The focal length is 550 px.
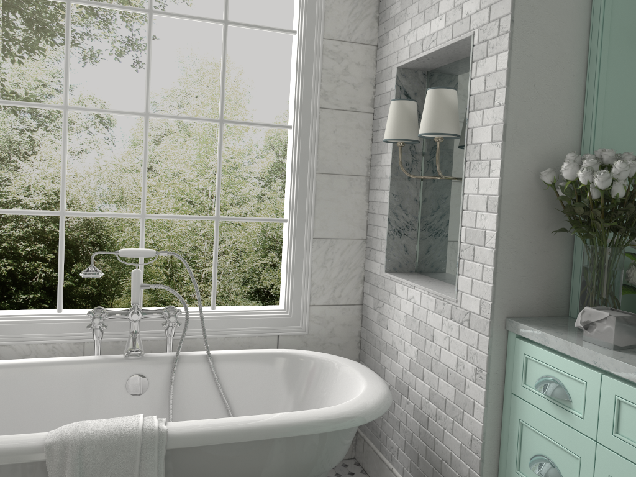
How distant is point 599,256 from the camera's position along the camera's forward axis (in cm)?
188

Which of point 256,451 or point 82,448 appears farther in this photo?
point 256,451

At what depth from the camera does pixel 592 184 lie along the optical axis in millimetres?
1825

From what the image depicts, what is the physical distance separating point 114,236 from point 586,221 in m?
6.78

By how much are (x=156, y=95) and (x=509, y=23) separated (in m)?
6.42

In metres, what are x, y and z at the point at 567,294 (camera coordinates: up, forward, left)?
(-0.31, 2.18, -0.99)

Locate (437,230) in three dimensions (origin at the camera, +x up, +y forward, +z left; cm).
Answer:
(-8, 281, -61)

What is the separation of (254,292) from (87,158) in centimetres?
301

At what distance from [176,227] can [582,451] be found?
22.2 feet

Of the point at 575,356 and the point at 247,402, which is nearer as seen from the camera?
the point at 575,356

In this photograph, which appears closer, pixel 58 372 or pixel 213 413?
pixel 58 372

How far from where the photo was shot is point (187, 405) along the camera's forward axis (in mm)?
2629

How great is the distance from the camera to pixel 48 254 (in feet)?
24.1

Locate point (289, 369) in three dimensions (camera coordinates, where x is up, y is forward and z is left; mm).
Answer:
(-776, 2763, 145)

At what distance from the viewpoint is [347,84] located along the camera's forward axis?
10.2 ft

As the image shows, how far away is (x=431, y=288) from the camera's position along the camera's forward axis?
8.27 feet

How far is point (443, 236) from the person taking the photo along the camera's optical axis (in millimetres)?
2747

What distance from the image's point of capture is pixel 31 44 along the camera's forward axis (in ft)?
23.4

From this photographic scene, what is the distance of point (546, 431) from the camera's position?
1.88m

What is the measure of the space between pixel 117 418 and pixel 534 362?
1.45 m

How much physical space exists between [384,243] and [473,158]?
898 millimetres

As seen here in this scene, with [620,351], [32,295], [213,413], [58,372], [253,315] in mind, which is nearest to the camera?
[620,351]

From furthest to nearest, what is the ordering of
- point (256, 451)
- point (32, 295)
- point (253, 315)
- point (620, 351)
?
point (32, 295)
point (253, 315)
point (256, 451)
point (620, 351)
